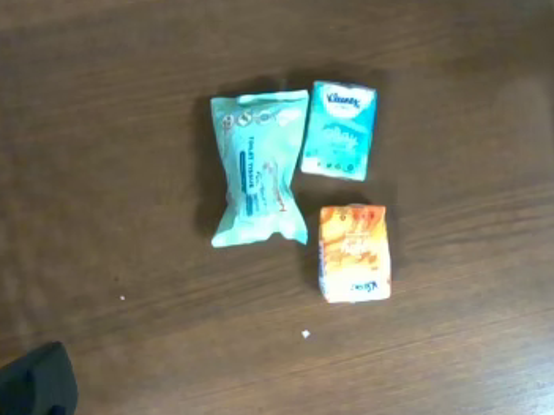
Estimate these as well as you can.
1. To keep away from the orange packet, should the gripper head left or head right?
left
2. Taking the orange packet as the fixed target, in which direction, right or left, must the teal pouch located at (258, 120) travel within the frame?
right
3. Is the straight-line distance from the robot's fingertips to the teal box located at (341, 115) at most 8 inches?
no
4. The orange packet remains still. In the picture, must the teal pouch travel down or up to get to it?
down
